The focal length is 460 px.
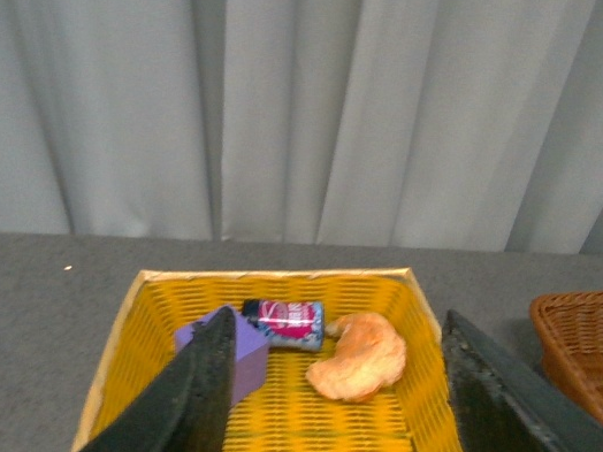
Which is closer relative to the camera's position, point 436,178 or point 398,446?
point 398,446

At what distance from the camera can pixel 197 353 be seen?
0.263ft

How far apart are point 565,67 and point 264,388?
0.462 m

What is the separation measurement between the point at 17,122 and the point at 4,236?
6.54 inches

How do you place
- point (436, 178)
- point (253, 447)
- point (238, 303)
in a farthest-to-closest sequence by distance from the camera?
point (436, 178) > point (238, 303) > point (253, 447)

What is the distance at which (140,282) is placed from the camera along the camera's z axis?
1.451 ft

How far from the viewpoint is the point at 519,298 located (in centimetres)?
56.0

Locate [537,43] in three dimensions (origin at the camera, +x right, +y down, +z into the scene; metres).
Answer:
(0.244, -0.189, 0.483)

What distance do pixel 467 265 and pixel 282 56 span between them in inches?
13.97

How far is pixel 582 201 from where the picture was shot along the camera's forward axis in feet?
2.008

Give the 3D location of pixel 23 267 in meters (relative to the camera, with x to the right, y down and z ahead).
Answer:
(-0.329, 0.049, 0.531)

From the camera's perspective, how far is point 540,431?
0.216 ft

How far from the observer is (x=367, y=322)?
1.394ft

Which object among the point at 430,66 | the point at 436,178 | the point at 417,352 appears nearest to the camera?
the point at 417,352

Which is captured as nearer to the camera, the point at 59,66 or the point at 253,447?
the point at 253,447

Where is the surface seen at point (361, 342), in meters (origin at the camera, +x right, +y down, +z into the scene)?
(0.053, 0.103, 0.404)

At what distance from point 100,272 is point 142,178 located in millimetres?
121

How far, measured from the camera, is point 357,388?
378 millimetres

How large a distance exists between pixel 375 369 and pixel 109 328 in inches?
10.74

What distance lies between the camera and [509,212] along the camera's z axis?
60.7 centimetres

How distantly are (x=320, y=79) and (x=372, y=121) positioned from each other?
72 mm

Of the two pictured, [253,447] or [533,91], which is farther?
[533,91]

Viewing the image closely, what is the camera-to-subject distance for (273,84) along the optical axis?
0.478 metres
